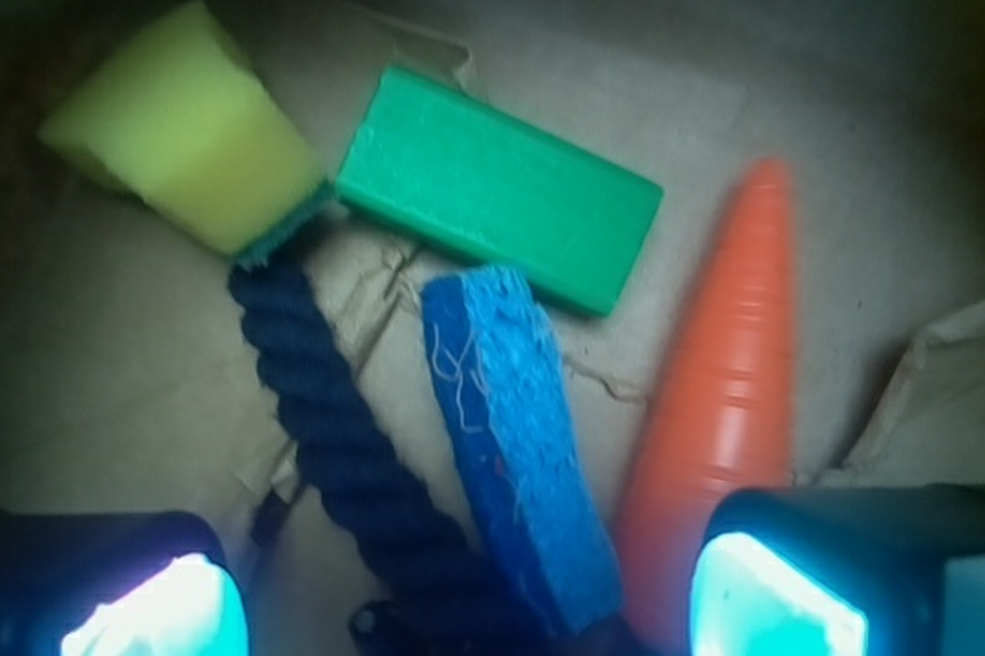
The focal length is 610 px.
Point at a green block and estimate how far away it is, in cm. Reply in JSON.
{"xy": [443, 167], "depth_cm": 12.4}
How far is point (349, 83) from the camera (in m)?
0.14
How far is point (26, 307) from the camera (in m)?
0.14
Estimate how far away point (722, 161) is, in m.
0.13
